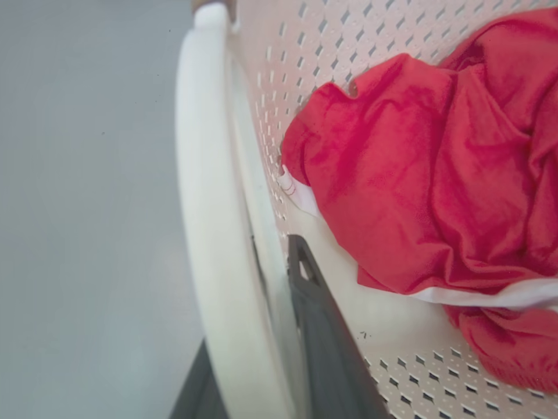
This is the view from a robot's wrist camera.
Of the surface at column 168, row 349 and the red-and-white garment @ column 434, row 174, the camera is farther from the surface at column 168, row 349.
Along the optical axis, the surface at column 0, row 102 is offset behind the surface at column 433, row 217 by 32 mm.
The depth of the surface at column 406, row 120 is 177 mm.
The picture puts the surface at column 464, row 304 at a depth of 154 mm.
